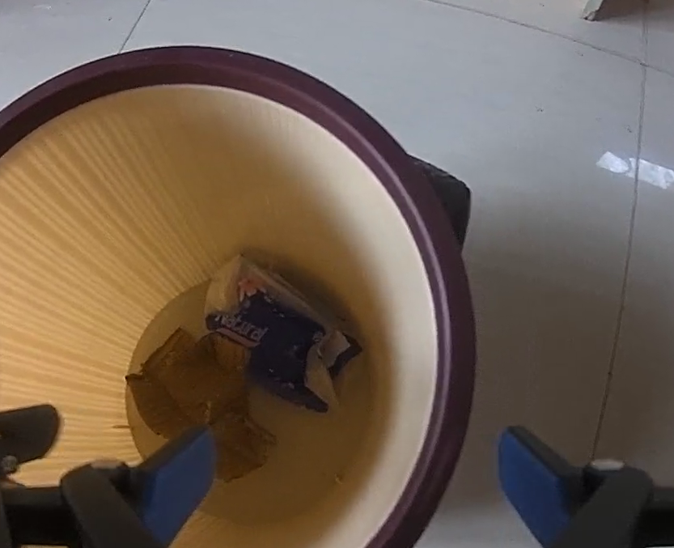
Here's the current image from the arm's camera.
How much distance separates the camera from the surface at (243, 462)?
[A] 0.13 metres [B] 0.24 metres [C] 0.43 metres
C

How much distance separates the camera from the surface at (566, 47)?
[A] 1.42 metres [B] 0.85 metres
B

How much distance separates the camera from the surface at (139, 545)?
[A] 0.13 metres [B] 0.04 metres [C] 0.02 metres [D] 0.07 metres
D

